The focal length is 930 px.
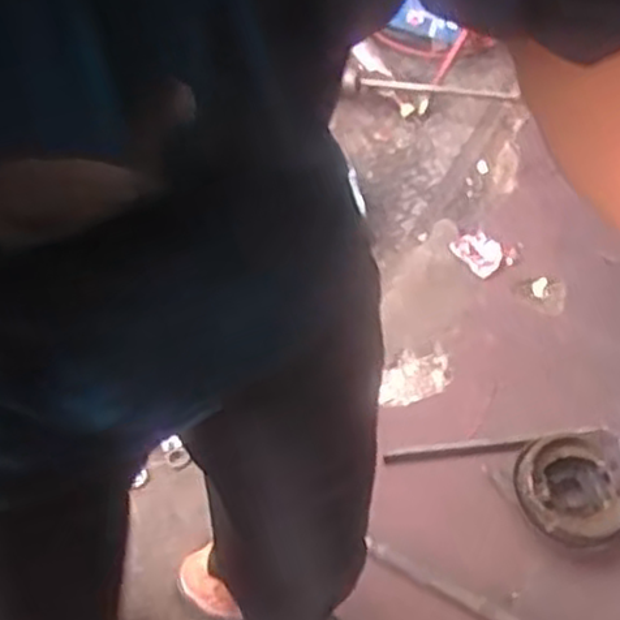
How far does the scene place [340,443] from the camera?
27.39 inches

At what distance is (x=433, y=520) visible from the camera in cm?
127.4

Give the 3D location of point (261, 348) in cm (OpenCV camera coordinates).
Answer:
(-3.0, 2.4, 58.9)

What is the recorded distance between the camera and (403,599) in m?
1.216

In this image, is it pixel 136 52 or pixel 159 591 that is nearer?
pixel 136 52

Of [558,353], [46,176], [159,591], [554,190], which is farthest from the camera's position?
[554,190]

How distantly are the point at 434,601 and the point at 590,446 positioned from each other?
0.341 meters

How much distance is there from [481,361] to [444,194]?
390mm

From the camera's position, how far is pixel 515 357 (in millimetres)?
1440

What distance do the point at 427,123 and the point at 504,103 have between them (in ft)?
0.510

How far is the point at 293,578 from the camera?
0.723 metres

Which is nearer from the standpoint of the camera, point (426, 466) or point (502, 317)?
point (426, 466)

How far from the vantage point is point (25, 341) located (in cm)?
48.6

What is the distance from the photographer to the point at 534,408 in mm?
1394

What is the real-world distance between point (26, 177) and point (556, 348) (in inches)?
48.32

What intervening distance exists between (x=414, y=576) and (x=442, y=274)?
534mm

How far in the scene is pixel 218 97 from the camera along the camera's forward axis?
326mm

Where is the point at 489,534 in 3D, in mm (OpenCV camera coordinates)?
(251, 315, 1277)

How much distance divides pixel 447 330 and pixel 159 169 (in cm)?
113.2

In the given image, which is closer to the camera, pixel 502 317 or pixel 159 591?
pixel 159 591

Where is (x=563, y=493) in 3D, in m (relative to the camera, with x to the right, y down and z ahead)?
(0.369, 0.266, 1.322)

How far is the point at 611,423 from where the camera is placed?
4.575ft

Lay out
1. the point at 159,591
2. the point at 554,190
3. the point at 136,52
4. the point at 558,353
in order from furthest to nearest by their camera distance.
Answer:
the point at 554,190 → the point at 558,353 → the point at 159,591 → the point at 136,52
